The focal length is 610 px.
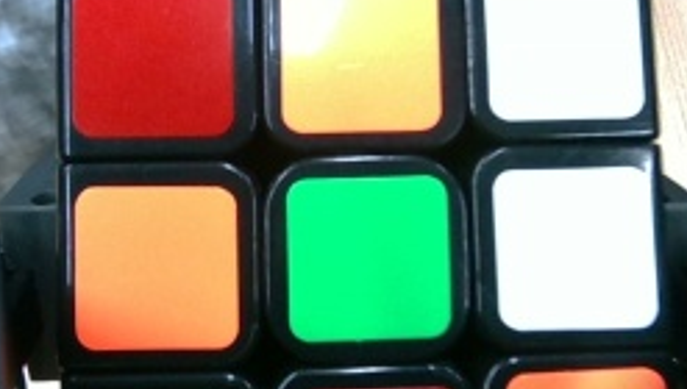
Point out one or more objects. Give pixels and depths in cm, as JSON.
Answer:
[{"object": "colour-tiled puzzle cube", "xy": [362, 226], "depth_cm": 7.2}]

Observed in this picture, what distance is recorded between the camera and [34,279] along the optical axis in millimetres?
76

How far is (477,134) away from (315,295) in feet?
0.09

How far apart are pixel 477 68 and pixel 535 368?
0.04 metres

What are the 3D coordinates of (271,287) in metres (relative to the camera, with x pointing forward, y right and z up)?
(0.071, -0.009, -0.011)

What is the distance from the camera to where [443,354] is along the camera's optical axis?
74 mm

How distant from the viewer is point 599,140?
74mm

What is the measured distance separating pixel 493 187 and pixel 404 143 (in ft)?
0.04

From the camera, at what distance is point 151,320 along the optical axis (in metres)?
0.07

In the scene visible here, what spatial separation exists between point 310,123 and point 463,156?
19mm

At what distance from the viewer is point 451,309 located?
7.4 centimetres

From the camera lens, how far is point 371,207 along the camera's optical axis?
7.2 centimetres

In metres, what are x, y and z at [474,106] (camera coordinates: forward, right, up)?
(0.073, 0.015, 0.011)

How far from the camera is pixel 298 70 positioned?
70 mm

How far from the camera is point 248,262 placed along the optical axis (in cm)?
7.0
